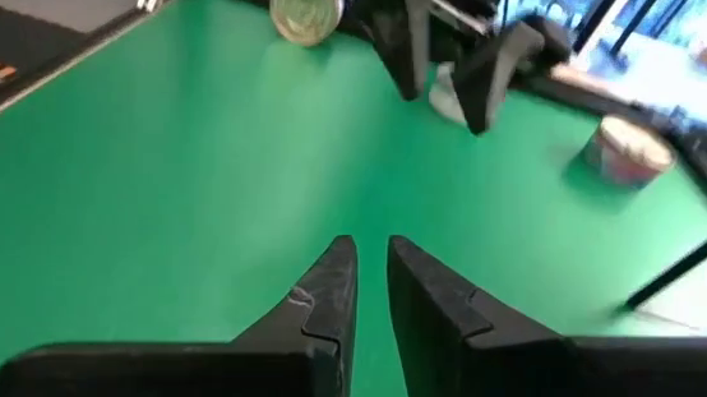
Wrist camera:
Input: What distance separates the point at 415,185 from the camera (centimetres)? No need to be exact. Just the number.
Output: 37
Input: please estimate depth for the point at 411,352
(in centimetres) No need to be exact. Just the number.
Output: 8
Input: depth from camera for the point at 702,47
(in centimetres) No need to be exact. Just the number.
Output: 368
Input: Checking: how far is the point at 461,309 from my camera right now (centimetres)? No need to be exact. Just the number.
Output: 7
Input: In this picture, how far from the camera is the point at 560,143 (centimetres)? No need to be exact. Just the number.
Output: 52
Input: What's the camera depth reading for the point at 217,12 (centimetres)? No need to be exact. Just the number.
Output: 52
Input: How far back from the lens is the point at 453,277 (centimetres)? No need to be exact. Just the number.
Output: 8
